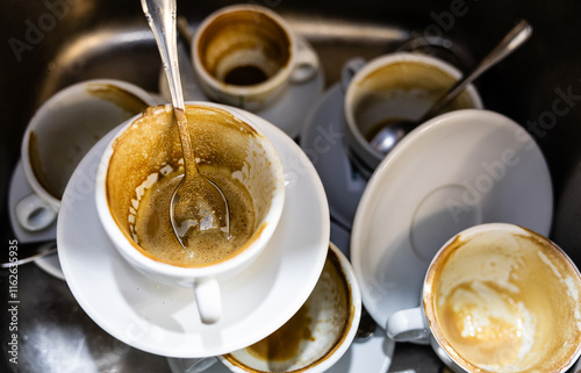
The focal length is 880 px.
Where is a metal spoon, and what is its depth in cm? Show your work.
Pixel: (456, 90)
Endpoints: (375, 149), (531, 27)
Apparent span = √((531 - 375)² + (149 - 27)²) = 198 px
Physical span ≈ 12.5 cm
Distance = focal length × physical span / apparent span = 880 × 12.5 / 198 = 55.6 cm
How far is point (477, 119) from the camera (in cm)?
51.0
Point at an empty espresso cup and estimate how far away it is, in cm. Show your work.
Pixel: (160, 173)
Endpoints: (170, 106), (205, 322)
Apparent span = √((205 - 170)² + (322 - 106)²) = 219 px
Physical span ≈ 10.8 cm
Distance = focal length × physical span / apparent span = 880 × 10.8 / 219 = 43.4 cm
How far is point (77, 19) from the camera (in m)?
0.62
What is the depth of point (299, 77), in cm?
62.2
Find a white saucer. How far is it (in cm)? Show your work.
Pixel: (176, 306)
Endpoints: (69, 285), (324, 252)
Apparent span = √((324 - 69)² + (285 - 252)²) = 257 px
Physical span ≈ 12.6 cm
Distance = focal length × physical span / apparent span = 880 × 12.6 / 257 = 43.1 cm
